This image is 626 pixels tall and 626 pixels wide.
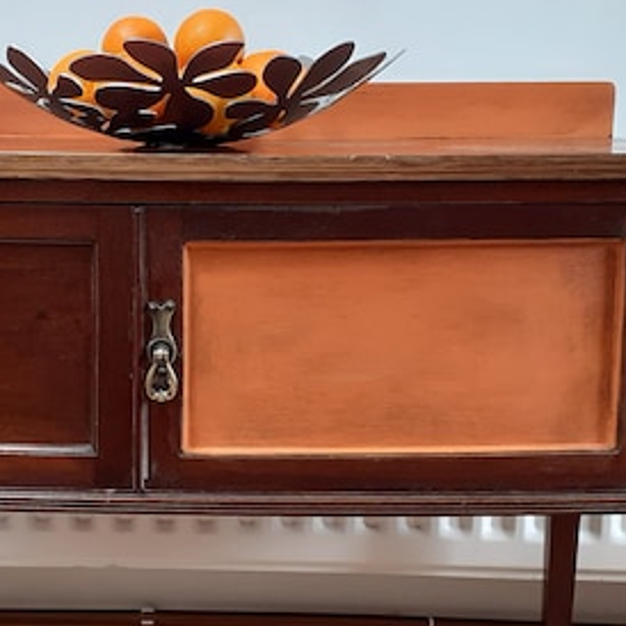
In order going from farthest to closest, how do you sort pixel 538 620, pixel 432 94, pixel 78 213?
1. pixel 538 620
2. pixel 432 94
3. pixel 78 213

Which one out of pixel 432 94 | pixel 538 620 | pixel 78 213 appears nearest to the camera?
pixel 78 213

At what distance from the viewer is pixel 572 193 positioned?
1.07 metres

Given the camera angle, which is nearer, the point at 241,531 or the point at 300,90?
the point at 300,90

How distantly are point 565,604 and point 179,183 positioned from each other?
76cm

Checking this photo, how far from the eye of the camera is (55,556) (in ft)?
5.25

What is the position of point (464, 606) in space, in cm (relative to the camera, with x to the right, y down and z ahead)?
(19, 37, 175)

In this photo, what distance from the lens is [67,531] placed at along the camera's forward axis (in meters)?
1.60

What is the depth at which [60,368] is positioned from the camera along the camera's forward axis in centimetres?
106

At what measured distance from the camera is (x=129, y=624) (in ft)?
5.57

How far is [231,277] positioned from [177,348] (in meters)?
0.07

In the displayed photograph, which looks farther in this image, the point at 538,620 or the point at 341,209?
the point at 538,620

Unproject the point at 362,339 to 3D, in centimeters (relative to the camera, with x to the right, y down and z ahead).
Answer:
(4, 2, 107)

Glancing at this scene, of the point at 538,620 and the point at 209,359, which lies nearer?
the point at 209,359

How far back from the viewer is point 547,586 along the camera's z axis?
5.07 ft

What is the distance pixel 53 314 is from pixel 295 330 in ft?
0.62

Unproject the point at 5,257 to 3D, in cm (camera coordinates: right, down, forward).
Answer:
(-24, -4, 105)

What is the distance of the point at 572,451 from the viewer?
1097 millimetres

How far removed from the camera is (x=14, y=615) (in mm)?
1707

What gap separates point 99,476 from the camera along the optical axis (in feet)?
3.51

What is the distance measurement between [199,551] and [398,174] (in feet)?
2.30

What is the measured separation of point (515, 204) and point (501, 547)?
0.65 metres

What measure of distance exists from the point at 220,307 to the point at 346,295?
0.32ft
